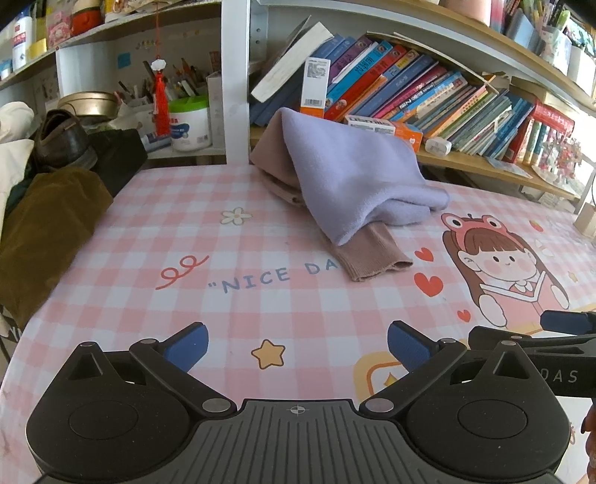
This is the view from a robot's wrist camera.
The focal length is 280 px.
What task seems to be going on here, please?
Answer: Handling or folding clothes
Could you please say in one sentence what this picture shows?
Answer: A black gripper is held over a pink checked tabletop where lavender and brown fabric items lie in front of a shelf of books.
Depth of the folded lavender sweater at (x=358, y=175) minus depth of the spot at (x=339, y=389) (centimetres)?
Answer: 12.9
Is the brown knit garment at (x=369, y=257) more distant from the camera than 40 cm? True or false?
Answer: false
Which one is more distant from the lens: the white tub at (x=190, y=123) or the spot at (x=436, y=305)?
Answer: white tub at (x=190, y=123)
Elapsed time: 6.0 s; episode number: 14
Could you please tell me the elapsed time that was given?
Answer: The elapsed time given is 6.0 s.
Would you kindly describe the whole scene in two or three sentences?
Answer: A table with a pink and white checked cover, decorated with hearts, stars and a cartoon girl, fills most of the view. Soft lavender and brown fabric lies near the back, with more dark and brown items piled on the left. Shelves behind the table hold books and assorted containers, and black gripper parts are visible in the foreground.
